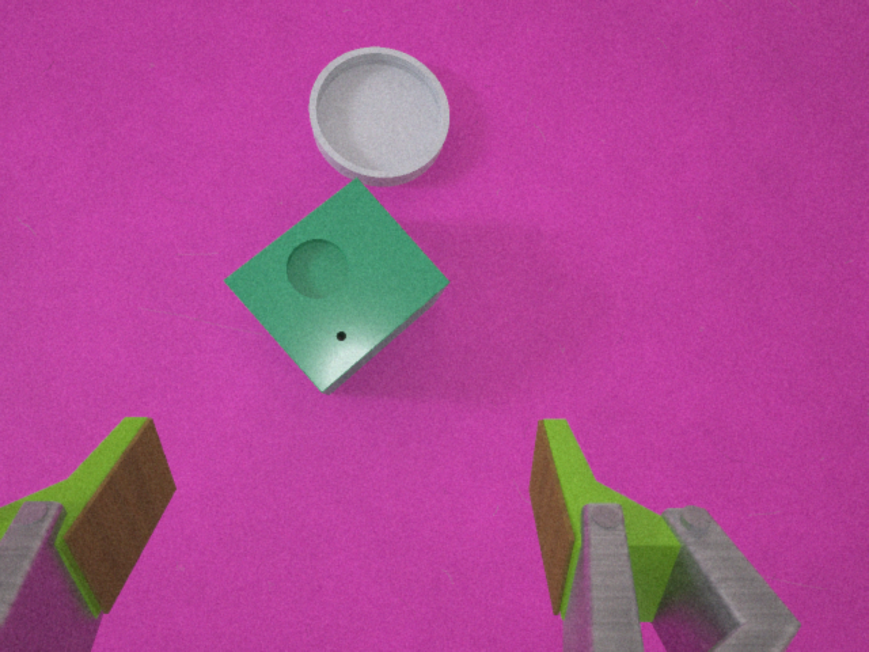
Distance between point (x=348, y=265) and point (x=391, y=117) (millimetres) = 120 mm
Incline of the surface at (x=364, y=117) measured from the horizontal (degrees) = 0°
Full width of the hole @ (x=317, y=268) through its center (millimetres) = 29 mm
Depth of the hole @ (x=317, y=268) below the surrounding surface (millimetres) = 5 mm
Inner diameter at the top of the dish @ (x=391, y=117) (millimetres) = 74 mm
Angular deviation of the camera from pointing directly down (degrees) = 12°
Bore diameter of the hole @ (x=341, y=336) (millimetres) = 5 mm
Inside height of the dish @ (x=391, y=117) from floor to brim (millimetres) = 10 mm
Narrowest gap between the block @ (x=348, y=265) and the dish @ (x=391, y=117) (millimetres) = 22 mm
